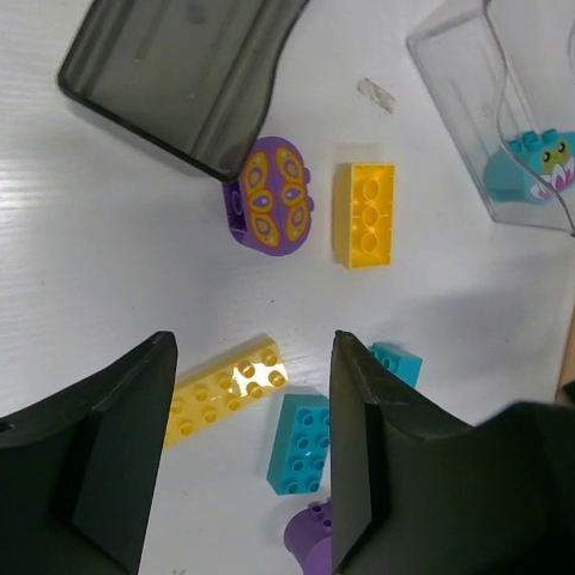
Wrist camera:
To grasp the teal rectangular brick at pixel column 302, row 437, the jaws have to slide right.
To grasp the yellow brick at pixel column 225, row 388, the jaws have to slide left.
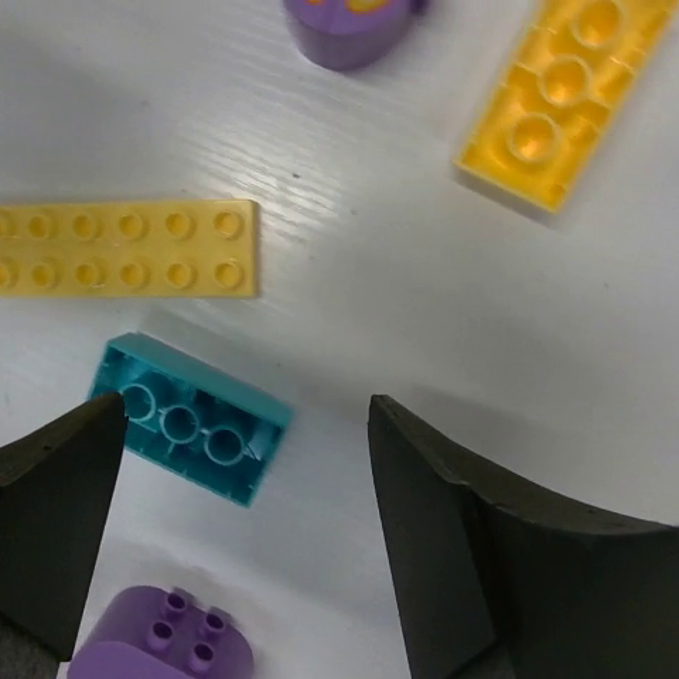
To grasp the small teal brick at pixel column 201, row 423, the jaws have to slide left.
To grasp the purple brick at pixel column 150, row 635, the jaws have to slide left.
